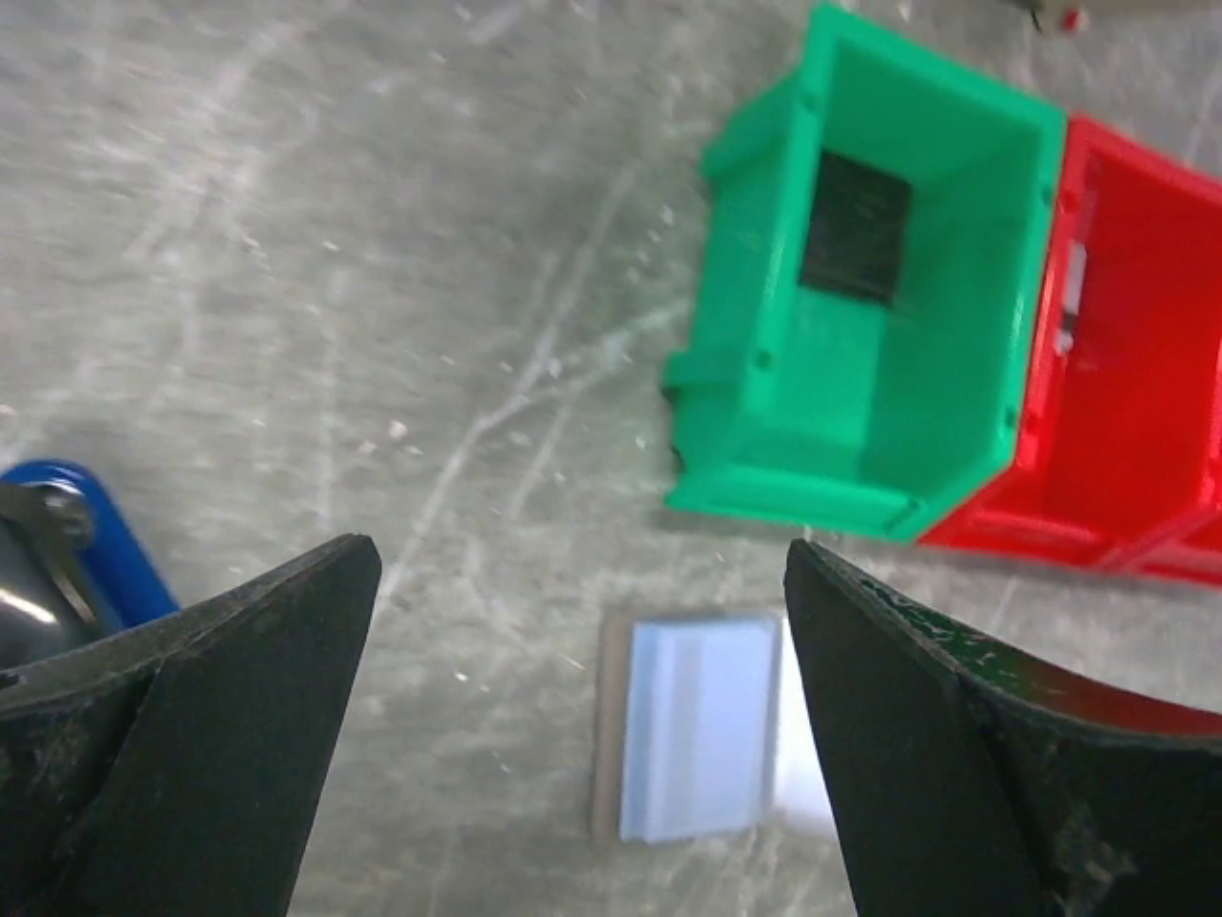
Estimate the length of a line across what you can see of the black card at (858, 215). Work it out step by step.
Real size ≈ 6.1 cm
Opposite edges: (844, 296), (868, 165)
Size in pixels = √((868 - 844)² + (296 - 165)²) = 133 px
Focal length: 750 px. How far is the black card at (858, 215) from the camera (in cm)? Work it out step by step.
Depth = focal length · real size / size in pixels = 750 · 6.1 / 133 = 34.4 cm
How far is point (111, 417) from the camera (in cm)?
25.6
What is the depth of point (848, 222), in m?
0.34
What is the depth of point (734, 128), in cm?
30.4
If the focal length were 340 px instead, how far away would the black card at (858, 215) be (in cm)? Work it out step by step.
Depth = focal length · real size / size in pixels = 340 · 6.1 / 133 = 15.6 cm
